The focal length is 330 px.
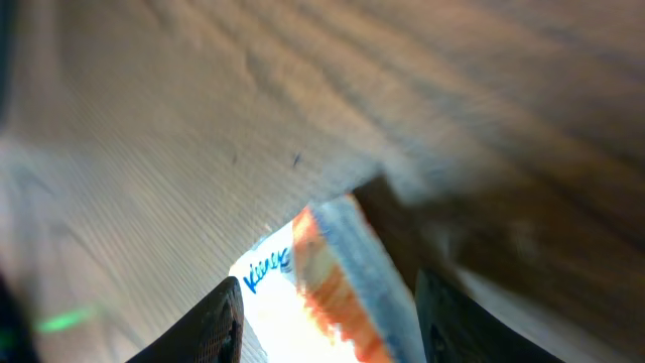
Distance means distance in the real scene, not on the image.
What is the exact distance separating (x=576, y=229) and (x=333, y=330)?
75mm

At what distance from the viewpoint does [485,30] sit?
96 millimetres

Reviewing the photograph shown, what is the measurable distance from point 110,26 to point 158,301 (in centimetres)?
19.4

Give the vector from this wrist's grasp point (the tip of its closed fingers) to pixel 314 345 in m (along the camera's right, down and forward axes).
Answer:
(-0.001, 0.020, 0.013)

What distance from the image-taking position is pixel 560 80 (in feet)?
0.285

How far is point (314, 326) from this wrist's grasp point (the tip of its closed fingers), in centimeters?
1.7

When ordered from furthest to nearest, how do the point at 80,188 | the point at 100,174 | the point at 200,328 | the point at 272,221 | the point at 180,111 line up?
1. the point at 80,188
2. the point at 100,174
3. the point at 180,111
4. the point at 272,221
5. the point at 200,328

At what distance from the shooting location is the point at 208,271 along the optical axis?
0.180 m

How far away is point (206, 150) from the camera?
0.175 meters

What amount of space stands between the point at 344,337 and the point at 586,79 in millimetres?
99

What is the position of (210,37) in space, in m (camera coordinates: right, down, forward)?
(-0.057, -0.073, 0.168)

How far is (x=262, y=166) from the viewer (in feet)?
0.497

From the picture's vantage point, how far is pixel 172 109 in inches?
7.50

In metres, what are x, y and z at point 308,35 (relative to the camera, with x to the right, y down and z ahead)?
(-0.004, -0.059, 0.133)

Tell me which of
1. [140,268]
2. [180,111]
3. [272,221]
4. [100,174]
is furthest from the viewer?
[100,174]

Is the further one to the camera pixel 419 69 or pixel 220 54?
pixel 220 54

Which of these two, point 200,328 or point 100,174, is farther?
point 100,174

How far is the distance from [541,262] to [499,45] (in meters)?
0.063

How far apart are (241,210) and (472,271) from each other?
0.106 meters

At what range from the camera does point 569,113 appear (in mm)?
86

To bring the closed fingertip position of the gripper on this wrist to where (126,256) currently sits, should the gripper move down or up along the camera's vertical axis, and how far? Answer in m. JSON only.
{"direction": "down", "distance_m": 0.021}

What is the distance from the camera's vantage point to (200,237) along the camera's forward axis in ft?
0.599

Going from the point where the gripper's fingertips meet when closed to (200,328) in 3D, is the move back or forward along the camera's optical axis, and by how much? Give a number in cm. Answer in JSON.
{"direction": "back", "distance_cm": 3.1}

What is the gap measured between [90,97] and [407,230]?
266mm

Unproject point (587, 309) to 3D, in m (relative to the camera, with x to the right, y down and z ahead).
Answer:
(0.072, 0.034, 0.087)

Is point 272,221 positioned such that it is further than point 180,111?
No

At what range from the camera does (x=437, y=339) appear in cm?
8.2
